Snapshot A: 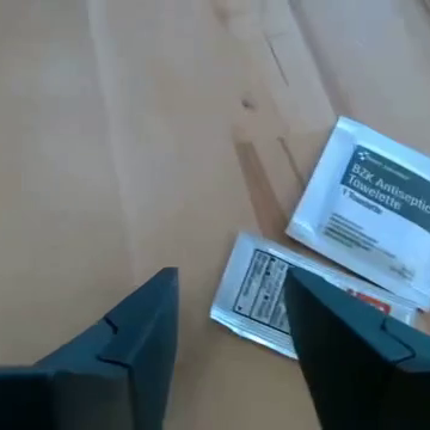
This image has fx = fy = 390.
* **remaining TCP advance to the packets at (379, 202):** 3.7cm
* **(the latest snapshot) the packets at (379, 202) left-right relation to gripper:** right
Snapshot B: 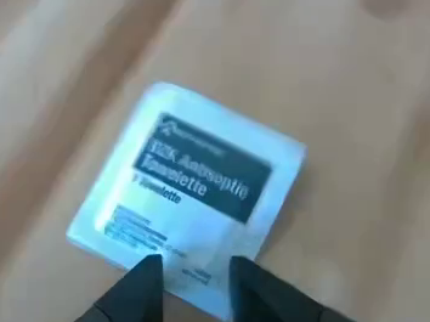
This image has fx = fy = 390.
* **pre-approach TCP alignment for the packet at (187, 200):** left 0.4cm, up 1.9cm
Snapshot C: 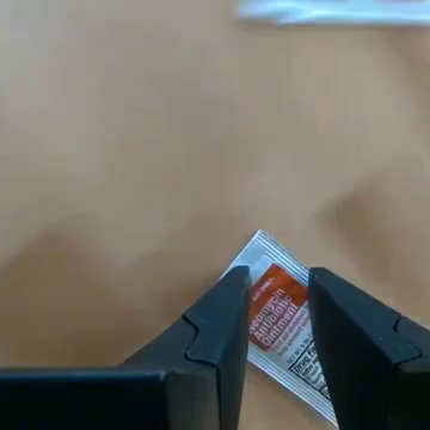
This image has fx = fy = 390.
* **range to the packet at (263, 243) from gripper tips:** 1.9cm
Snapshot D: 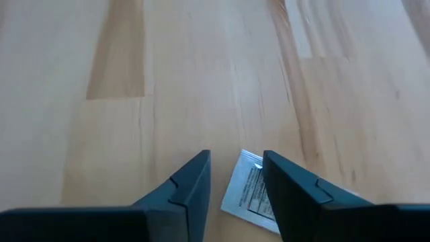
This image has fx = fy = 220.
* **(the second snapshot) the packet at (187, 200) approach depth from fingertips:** 1.1cm
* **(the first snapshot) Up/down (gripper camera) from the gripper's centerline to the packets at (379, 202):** up
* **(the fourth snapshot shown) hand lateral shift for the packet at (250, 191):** right 0.5cm
